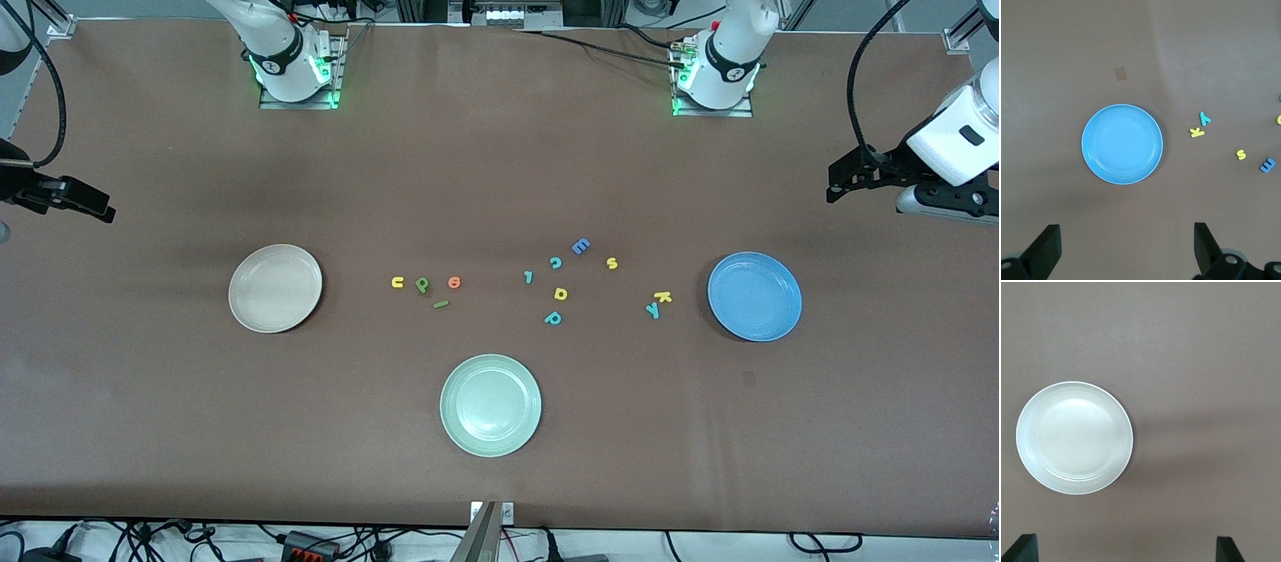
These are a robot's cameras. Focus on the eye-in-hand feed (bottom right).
Move the jaws to point at the beige plate at 1074,436: how far each way?
Answer:
Left 11.9 cm, then up 0.8 cm.
How far must you still advance to be level with the beige plate at 1074,436?
Answer:
Approx. 37.8 cm.
